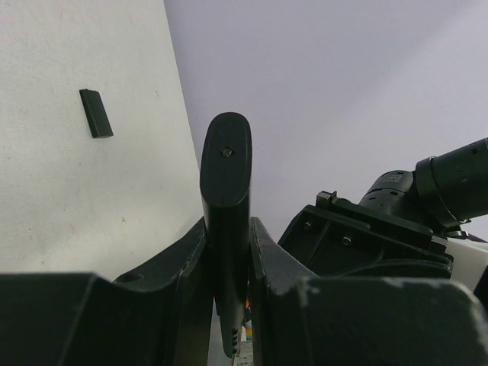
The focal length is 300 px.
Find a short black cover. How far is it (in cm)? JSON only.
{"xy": [94, 113], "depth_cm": 39.0}
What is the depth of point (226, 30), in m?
0.796
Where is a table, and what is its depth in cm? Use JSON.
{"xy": [76, 199], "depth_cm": 33.9}
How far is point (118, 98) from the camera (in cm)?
46.9
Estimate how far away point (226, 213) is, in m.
0.077
